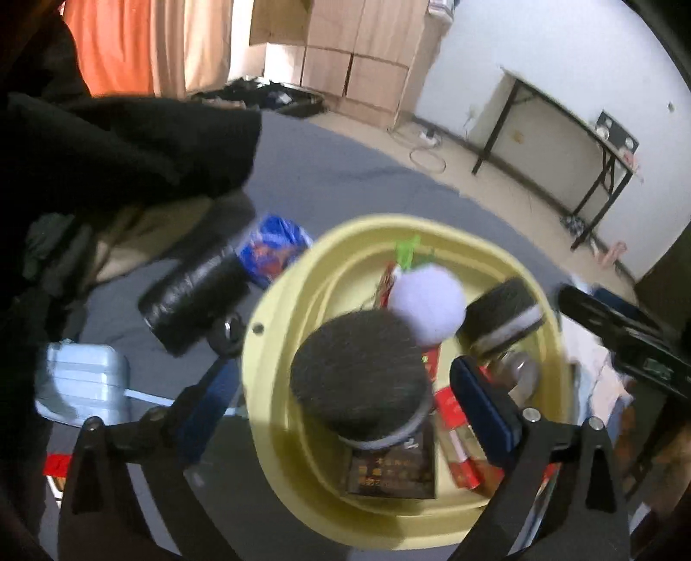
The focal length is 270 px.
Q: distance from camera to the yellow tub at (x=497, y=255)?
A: 8.8 in.
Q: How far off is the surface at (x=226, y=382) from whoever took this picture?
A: 3.6 in.
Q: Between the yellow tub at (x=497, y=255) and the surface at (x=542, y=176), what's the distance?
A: 75.5 in.
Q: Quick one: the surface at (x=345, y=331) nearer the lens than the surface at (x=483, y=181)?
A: Yep.
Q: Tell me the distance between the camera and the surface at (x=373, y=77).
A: 46.8 in.
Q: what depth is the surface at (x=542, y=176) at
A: 54.6 in.
